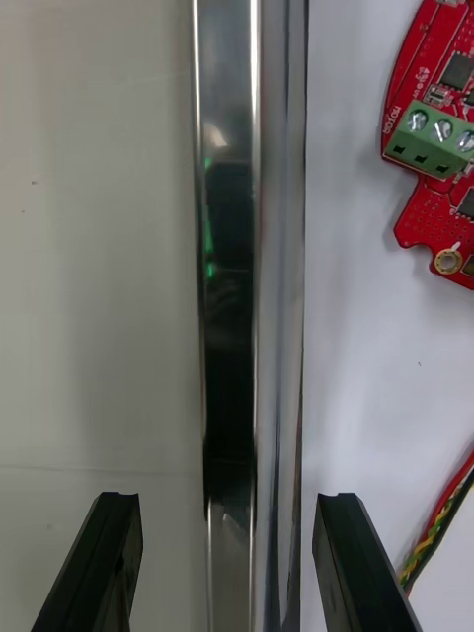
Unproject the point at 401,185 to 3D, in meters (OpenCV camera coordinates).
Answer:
(0.041, -0.031, 0.093)

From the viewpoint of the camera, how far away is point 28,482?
135mm

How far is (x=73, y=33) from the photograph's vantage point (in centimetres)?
9.1

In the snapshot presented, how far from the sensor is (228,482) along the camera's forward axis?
87 mm

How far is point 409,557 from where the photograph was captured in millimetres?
127

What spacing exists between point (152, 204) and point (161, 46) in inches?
1.42

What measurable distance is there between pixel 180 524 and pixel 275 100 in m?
0.131

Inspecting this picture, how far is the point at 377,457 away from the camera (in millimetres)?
117

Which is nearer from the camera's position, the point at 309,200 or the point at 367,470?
the point at 309,200

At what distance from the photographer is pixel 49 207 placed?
0.105 metres

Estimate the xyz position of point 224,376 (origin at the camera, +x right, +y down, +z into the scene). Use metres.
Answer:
(-0.001, 0.012, 0.080)

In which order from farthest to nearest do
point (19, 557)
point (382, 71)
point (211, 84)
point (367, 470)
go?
point (19, 557), point (367, 470), point (382, 71), point (211, 84)

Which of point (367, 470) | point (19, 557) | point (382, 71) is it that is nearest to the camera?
point (382, 71)

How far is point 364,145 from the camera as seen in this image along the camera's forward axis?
9.1 cm

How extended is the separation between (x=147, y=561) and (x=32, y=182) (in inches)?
5.24

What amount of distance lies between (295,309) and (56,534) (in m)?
0.122

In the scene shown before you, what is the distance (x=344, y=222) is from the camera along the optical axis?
0.317 ft

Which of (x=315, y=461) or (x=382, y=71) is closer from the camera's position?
(x=382, y=71)

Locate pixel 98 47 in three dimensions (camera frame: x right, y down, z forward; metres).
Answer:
(-0.031, -0.064, 0.092)

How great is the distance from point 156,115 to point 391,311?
78mm

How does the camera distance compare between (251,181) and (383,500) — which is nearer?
(251,181)

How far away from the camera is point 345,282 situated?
10.1 centimetres
